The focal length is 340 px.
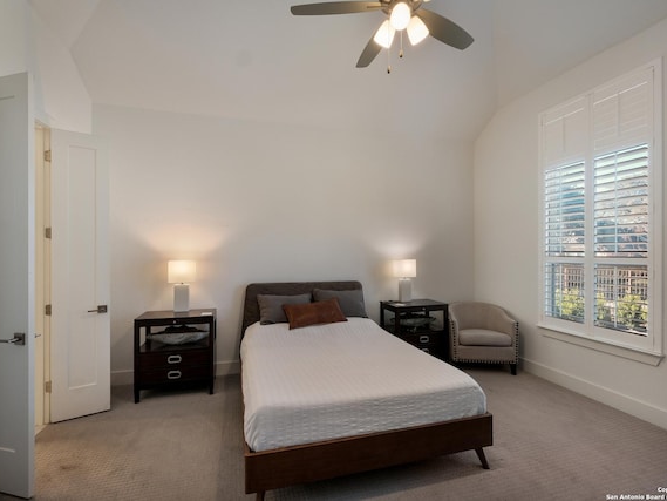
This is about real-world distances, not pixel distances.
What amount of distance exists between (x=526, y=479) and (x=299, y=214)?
10.8 feet

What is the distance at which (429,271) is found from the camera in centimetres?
480

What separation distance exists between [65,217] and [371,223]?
325cm

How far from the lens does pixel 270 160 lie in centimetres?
416

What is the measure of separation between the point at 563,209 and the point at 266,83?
11.4ft

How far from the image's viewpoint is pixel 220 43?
329cm

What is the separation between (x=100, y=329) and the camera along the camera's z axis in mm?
3041

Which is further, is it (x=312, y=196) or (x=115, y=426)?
(x=312, y=196)

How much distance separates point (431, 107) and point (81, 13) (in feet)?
12.3

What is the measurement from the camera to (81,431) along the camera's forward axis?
2.70 meters

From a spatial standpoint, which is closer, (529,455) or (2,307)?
(2,307)

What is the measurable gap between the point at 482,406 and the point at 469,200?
3424 millimetres

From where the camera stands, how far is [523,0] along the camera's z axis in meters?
3.21

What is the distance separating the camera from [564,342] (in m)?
3.61

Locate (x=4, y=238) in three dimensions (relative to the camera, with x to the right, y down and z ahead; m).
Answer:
(-1.94, -0.07, 1.99)

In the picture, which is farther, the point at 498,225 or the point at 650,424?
the point at 498,225

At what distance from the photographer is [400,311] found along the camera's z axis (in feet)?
13.4

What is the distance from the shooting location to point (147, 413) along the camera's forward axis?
9.86ft

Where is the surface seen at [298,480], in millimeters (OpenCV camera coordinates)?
(-193, 1257, 1852)

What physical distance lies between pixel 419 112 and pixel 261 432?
4.06m

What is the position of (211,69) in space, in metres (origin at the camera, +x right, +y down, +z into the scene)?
(-1.26, -1.87, 3.50)

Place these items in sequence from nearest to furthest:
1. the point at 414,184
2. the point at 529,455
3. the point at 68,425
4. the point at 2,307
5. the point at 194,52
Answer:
the point at 2,307
the point at 529,455
the point at 68,425
the point at 194,52
the point at 414,184

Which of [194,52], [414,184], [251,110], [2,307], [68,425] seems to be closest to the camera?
[2,307]
